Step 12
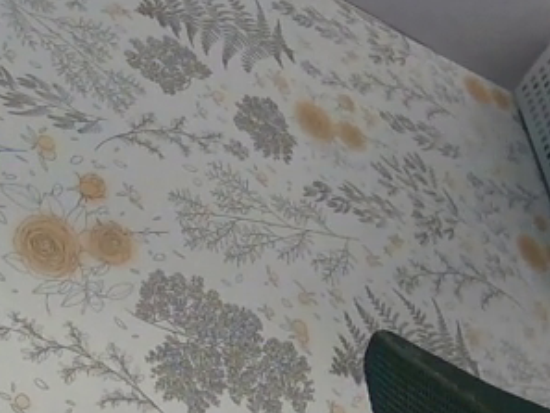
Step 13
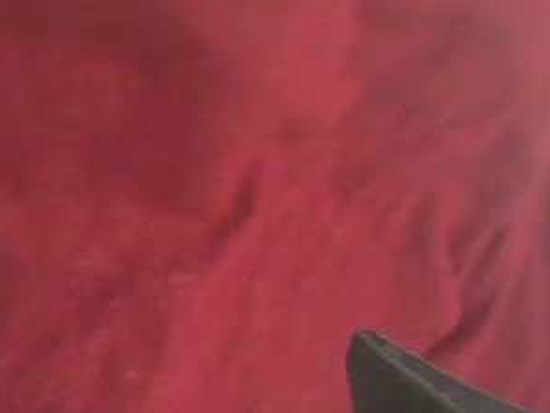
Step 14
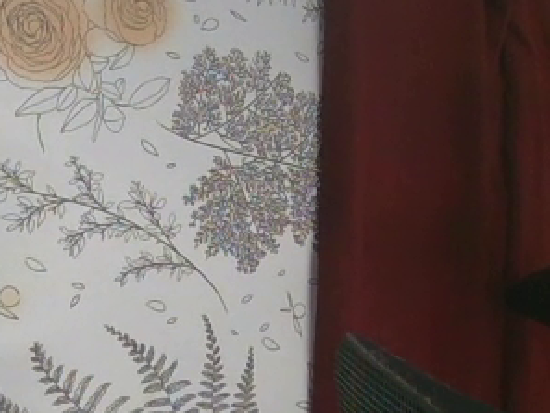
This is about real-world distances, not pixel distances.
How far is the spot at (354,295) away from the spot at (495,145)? approx. 12.7 centimeters
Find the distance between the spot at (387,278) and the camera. approx. 35.0 centimeters
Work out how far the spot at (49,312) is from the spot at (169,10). approx. 12.2 centimeters
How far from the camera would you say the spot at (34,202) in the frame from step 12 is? approx. 40.1 centimeters
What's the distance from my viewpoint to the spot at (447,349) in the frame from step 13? approx. 32.3 centimeters
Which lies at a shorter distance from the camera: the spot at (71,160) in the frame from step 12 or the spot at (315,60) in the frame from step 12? the spot at (71,160) in the frame from step 12
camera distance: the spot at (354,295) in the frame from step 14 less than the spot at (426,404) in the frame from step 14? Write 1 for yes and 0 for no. 0
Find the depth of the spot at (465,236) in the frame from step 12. approx. 67.0 centimeters
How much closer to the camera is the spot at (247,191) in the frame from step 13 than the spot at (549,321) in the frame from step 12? 43.4 centimeters
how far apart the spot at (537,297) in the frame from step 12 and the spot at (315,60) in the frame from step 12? approx. 29.2 centimeters
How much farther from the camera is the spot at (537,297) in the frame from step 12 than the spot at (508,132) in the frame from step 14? 28.2 centimeters
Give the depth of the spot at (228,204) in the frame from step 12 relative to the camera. approx. 50.2 centimeters
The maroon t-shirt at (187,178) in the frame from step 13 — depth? approx. 23.5 centimeters
